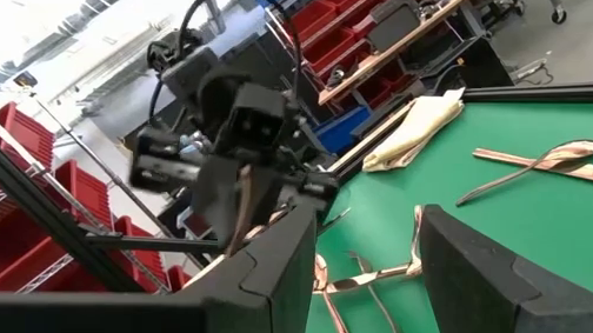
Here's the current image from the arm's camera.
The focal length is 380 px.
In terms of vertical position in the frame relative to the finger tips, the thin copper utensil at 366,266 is further down.
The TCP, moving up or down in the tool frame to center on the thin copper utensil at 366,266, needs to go 23 centimetres down.
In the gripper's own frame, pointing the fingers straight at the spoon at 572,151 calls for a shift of 23 centimetres right and 8 centimetres down.
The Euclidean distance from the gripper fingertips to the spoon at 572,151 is 36 centimetres.
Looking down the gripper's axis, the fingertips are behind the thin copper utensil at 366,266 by 28 centimetres.
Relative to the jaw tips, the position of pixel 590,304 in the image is lower.
